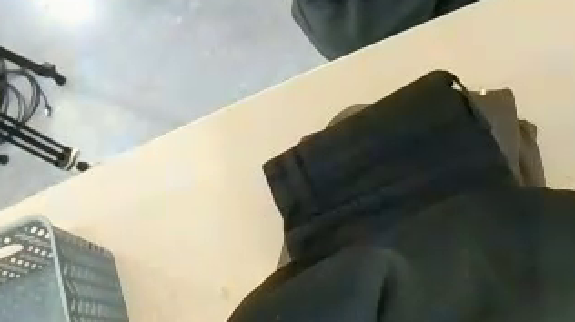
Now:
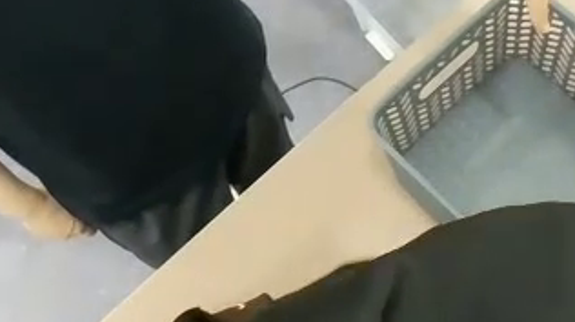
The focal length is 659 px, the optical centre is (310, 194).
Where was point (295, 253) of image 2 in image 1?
[535, 68]
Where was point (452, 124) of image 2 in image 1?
out of view
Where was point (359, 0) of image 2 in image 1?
out of view
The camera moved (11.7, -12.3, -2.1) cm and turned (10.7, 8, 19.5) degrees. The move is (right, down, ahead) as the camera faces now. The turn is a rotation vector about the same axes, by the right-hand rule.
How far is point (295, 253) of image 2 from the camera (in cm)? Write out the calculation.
In image 1: (535, 68)
Lens distortion: too large to triangulate
Estimated depth: about 68.7 cm
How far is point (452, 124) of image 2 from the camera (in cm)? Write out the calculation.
In image 1: out of view, so can't triangulate
Estimated depth: about 69.5 cm
